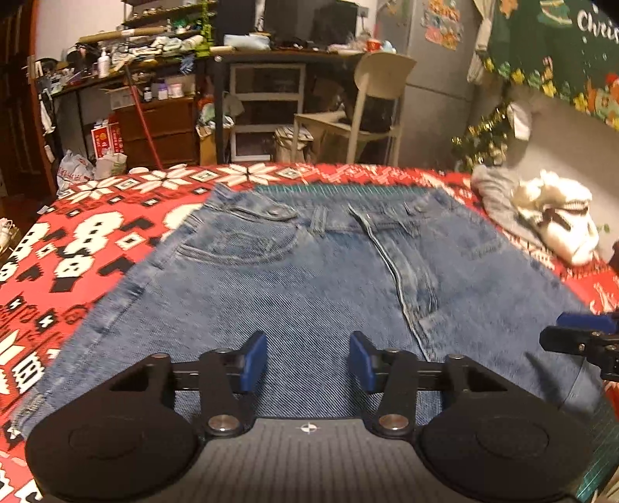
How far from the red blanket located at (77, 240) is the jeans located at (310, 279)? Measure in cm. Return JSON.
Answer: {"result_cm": 27.5}
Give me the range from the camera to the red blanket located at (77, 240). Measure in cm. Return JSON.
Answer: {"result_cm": 25.7}
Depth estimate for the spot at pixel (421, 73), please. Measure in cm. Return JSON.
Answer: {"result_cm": 127.9}
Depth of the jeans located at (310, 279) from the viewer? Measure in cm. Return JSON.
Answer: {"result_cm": 22.5}
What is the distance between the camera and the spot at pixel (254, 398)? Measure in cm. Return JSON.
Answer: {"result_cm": 14.7}
